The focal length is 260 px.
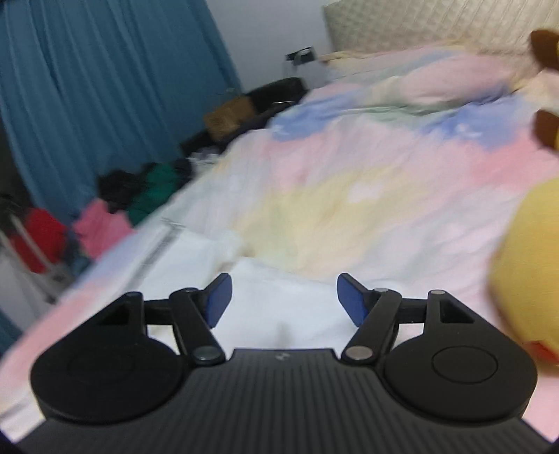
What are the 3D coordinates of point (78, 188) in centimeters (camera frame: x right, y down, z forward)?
(-108.9, -17.6, 105.1)

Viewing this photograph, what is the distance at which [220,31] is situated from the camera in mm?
1397

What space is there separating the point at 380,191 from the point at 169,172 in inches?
40.92

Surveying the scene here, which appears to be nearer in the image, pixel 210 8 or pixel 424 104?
pixel 424 104

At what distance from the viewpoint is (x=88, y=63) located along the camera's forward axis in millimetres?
889

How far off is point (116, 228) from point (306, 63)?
1395 mm

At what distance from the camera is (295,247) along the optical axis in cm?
33.7

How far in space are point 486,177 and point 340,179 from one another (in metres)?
0.236

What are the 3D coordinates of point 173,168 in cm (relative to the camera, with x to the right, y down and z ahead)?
(-52.3, -25.0, 113.3)

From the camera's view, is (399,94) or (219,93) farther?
(219,93)

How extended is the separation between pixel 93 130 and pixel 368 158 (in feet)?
4.453

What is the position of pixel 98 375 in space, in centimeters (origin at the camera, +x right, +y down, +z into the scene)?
(-4.2, 3.5, 4.0)

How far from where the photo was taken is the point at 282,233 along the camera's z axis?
1.197ft

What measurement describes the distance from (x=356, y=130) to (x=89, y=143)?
1.308 metres

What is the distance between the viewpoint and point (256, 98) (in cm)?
154.7

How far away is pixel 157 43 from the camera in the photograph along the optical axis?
3.635 feet

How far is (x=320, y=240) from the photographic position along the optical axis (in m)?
0.330

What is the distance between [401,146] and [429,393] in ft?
1.530

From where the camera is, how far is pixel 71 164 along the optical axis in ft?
3.260

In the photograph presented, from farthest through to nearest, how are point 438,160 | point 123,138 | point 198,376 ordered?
point 123,138 > point 438,160 > point 198,376

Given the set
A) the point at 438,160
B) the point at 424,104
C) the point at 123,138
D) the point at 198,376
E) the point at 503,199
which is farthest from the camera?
the point at 123,138

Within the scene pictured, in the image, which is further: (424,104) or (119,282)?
(424,104)

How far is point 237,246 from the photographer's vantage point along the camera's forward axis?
356 mm
